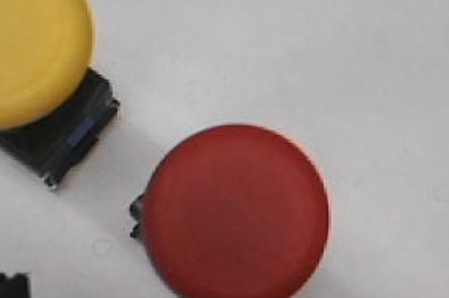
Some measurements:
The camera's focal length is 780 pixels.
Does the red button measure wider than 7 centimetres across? no
